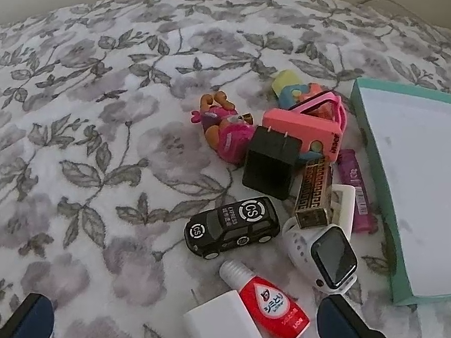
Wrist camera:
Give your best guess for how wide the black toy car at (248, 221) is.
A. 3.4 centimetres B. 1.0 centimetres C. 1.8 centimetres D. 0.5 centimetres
A.
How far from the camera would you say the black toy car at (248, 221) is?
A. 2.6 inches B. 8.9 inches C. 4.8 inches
B.
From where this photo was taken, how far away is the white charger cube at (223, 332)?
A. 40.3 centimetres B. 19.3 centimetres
B.
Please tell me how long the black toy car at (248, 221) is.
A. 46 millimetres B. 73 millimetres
B.
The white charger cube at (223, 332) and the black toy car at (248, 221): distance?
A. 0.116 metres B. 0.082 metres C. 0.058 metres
B.
